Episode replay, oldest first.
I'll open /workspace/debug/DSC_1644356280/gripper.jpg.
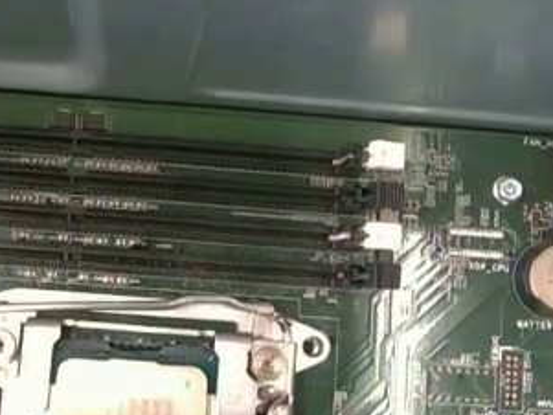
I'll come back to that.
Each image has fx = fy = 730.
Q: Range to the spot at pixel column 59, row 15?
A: 151 millimetres
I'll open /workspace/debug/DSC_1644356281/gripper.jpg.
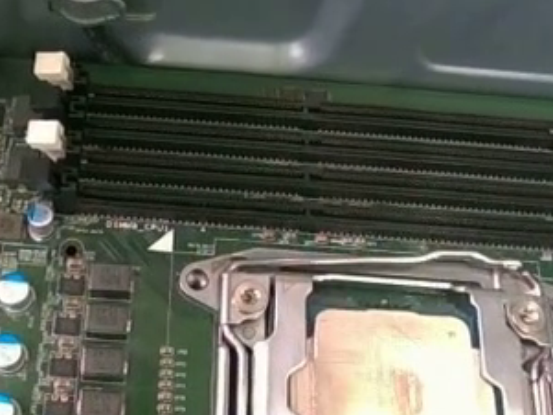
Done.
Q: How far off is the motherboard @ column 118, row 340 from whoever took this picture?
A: 171 millimetres
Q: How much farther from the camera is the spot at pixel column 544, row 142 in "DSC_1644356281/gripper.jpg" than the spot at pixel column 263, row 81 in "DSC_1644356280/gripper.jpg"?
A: 28 millimetres
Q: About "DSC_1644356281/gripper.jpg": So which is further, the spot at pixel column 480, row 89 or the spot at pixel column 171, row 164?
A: the spot at pixel column 480, row 89
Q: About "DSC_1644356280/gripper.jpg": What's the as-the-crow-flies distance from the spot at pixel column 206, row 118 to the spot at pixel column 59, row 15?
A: 57 millimetres
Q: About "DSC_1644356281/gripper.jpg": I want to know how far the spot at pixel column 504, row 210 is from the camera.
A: 208 millimetres
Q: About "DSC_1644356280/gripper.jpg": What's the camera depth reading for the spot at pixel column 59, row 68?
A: 184 millimetres
